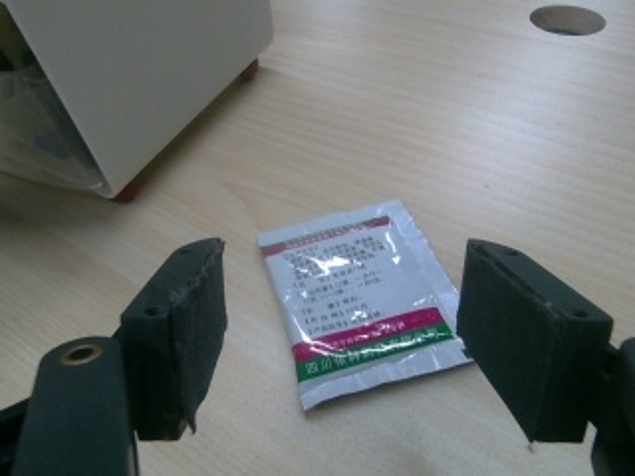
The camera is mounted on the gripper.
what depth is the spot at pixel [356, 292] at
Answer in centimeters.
17.0 cm

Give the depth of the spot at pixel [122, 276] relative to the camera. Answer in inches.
7.3 in

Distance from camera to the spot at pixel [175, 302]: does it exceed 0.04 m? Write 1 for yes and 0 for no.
1

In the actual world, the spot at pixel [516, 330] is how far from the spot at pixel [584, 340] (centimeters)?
1.2 cm

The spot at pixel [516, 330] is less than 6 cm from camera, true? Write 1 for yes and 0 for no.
0

